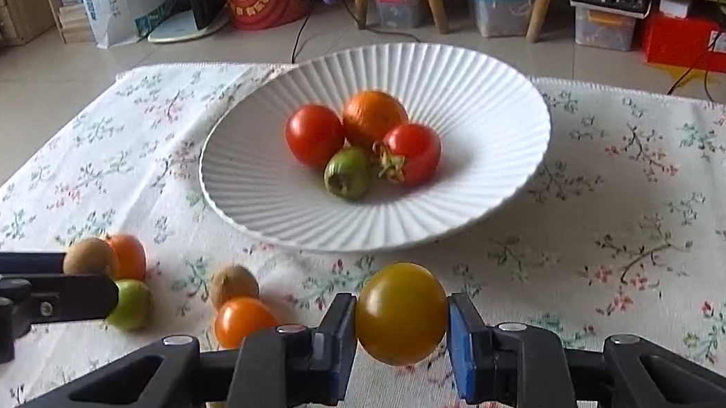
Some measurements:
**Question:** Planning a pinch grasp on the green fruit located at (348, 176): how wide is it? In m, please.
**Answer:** Just about 0.028 m.

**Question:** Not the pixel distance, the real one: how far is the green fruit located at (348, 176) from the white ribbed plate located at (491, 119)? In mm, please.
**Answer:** Roughly 97 mm.

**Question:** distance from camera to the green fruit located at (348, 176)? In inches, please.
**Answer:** Close to 11.7 in.

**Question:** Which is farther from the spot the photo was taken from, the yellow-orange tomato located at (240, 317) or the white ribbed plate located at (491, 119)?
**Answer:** The white ribbed plate lies farther out.

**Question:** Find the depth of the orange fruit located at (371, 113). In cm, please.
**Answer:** It's about 31.7 cm away.

